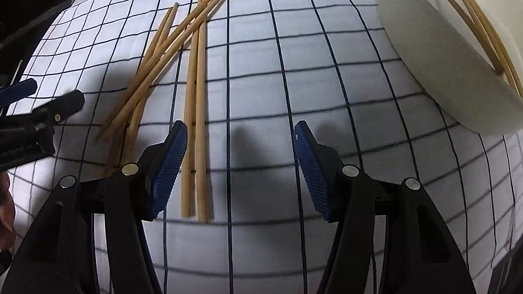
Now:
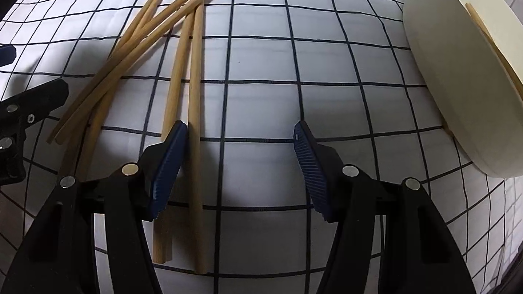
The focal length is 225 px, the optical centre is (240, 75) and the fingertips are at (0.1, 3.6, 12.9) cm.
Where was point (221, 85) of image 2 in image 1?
[224, 85]
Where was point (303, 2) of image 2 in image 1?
[286, 5]
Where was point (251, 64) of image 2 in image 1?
[245, 64]
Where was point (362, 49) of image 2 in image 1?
[338, 37]
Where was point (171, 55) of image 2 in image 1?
[185, 65]
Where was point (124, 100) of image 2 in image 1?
[154, 103]
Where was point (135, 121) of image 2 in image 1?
[164, 118]
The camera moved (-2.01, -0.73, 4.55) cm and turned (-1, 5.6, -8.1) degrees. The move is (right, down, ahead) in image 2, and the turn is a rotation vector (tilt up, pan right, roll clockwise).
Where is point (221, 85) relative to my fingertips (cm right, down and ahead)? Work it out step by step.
Match in image 1: (224, 85)
Lens distortion: small
Corrected for the turn = (224, 85) rotated by (1, -5.6, 8.1) degrees = (201, 77)
Disparity in x = 201 - 221 = -20 px
Pixels from centre = 201 - 240 = -39 px
Depth = (focal length * move right - pixels from centre * move ahead) / disparity = (225 * (-2.01) - (-39) * 4.55) / (-20) = (-452.25 - (-177.45)) / (-20) = -274.8 / (-20) = 13.7 cm
Right of the camera = (x - centre x) * depth / focal length = (221 - 240) * 13.7 / 225 = -1.2 cm
Down from the camera = (y - centre y) * depth / focal length = (85 - 75) * 13.7 / 225 = 0.6 cm
Offset = (right, down, depth) - fingertips = (-1.2, 0.6, 13.7) - (0.1, 3.6, 12.9) = (-1.3, -3.0, 0.8) cm
Between the fingers? no
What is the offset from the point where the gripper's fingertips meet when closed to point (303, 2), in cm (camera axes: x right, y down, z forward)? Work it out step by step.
Match in image 1: (286, 5)
Lens distortion: small
Corrected for the turn = (286, 5) rotated by (1, -5.6, 8.1) degrees = (273, 7)
Disparity in x = 273 - 303 = -30 px
Pixels from centre = 273 - 240 = 33 px
Depth = (focal length * move right - pixels from centre * move ahead) / disparity = (225 * (-2.01) - 33 * 4.55) / (-30) = (-452.25 - 150.15) / (-30) = -602.4 / (-30) = 20.1 cm
Right of the camera ≈ 6.0 cm
Down from the camera ≈ -7.0 cm
Offset = (right, down, depth) - fingertips = (6.0, -7.0, 20.1) - (0.1, 3.6, 12.9) = (5.9, -10.6, 7.2) cm
Between the fingers? no
